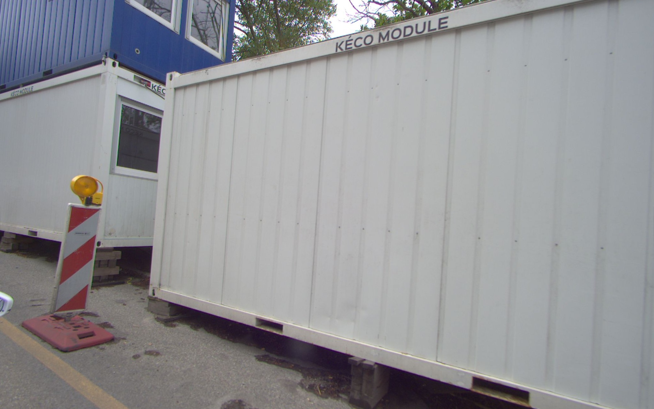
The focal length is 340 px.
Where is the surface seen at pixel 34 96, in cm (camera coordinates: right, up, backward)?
(-551, 211, -631)

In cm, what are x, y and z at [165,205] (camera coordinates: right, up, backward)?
(-208, 11, -428)

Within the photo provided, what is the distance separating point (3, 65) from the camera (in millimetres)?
7088

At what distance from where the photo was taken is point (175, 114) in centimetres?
427

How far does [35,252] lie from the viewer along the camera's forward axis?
6702 mm

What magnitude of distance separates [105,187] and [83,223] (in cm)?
217

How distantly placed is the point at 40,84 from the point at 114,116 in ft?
7.33

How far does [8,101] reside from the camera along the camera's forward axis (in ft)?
22.6

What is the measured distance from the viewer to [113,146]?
5272 millimetres

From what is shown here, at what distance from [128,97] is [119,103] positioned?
190 millimetres

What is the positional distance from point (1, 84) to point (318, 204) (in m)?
8.24

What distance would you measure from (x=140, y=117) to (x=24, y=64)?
216 cm

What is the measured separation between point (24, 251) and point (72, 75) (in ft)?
11.4

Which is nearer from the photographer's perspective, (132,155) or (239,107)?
(239,107)

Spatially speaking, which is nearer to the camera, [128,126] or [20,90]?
[20,90]

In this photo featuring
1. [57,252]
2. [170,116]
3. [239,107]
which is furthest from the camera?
[57,252]

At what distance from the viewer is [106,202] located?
5125 mm

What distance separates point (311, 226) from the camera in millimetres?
3183

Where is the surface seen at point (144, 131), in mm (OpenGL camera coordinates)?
(-4548, 1953, -8333)

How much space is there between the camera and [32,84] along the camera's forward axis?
6461 millimetres

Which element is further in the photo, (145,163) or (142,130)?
(142,130)

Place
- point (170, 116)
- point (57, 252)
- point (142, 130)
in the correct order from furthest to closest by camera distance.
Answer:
point (142, 130), point (57, 252), point (170, 116)

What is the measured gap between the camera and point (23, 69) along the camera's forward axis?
6603mm
